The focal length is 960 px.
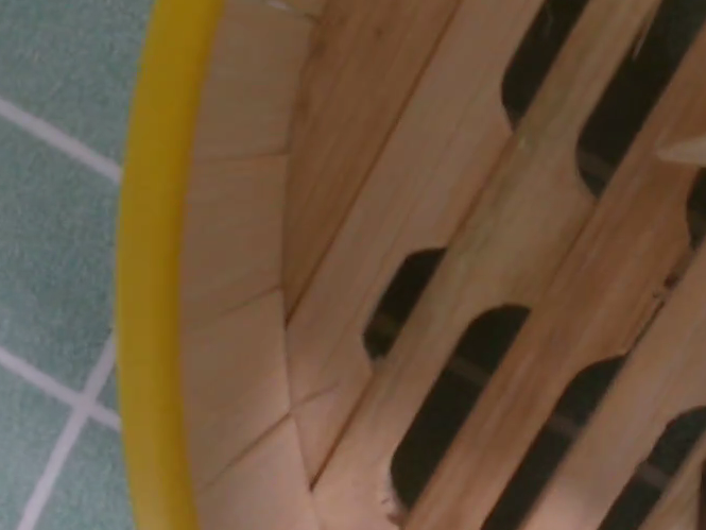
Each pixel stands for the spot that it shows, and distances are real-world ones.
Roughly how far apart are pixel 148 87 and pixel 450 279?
0.049m

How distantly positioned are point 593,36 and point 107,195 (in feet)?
0.296

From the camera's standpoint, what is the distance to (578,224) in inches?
5.09

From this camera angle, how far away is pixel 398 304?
0.136m

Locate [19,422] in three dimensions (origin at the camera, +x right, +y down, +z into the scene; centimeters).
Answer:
(-5.9, 2.9, 18.5)

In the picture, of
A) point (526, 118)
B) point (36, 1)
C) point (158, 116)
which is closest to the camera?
point (158, 116)

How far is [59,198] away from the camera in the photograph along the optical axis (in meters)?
0.177

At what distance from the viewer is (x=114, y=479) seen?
181 millimetres

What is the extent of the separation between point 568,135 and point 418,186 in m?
0.021

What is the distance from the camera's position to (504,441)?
136 mm

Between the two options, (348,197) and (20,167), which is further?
(20,167)

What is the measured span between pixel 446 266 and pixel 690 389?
0.125 ft

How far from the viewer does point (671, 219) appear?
0.126m

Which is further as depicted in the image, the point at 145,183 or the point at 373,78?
the point at 373,78

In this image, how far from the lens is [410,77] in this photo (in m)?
0.130

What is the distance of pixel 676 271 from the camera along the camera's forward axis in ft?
0.415

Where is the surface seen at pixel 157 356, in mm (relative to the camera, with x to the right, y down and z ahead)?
(-22, 10, 112)

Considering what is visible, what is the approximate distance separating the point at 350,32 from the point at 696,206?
0.052 m

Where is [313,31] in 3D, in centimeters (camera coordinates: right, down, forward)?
(-0.5, -3.0, 12.9)

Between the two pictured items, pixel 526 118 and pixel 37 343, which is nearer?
pixel 526 118

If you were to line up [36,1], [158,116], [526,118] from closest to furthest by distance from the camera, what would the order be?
1. [158,116]
2. [526,118]
3. [36,1]

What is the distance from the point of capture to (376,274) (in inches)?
5.30

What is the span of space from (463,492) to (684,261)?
0.150ft
